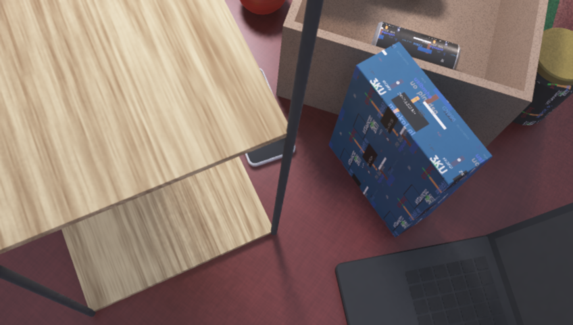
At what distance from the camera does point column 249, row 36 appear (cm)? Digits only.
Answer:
84.8
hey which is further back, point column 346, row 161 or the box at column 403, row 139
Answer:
point column 346, row 161
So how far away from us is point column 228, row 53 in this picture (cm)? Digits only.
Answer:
46.6
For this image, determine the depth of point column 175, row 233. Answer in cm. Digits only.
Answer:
72.1
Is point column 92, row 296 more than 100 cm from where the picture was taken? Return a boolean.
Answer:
false
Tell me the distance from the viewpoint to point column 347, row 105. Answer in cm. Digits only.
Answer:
66.3
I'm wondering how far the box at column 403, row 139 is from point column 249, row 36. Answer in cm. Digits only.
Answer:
36.0
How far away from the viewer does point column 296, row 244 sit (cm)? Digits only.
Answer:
73.4
